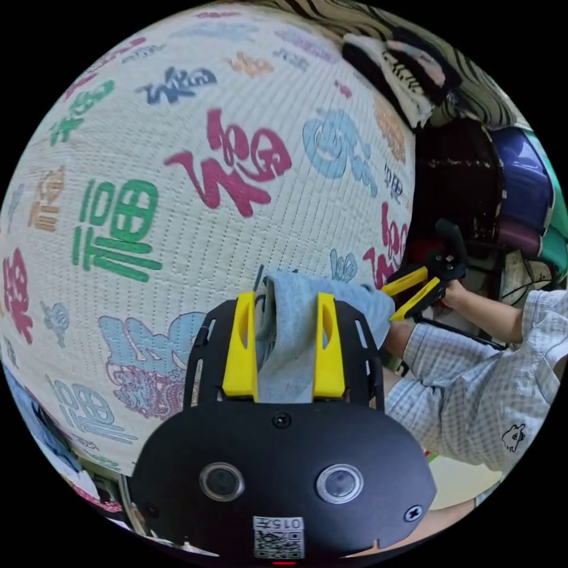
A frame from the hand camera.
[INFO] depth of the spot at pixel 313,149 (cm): 15.3
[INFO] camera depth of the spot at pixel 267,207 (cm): 14.9
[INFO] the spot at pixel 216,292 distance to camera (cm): 14.9
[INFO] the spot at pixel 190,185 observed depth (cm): 10.9
